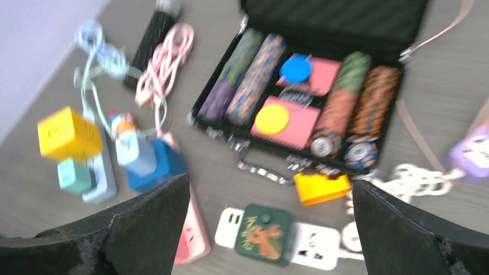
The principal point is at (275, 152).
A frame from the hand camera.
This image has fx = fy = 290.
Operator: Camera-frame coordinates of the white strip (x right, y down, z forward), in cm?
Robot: (4.5, 11.5, 35.2)
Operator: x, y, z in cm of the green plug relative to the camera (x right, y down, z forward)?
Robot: (-1.1, 8.7, 30.8)
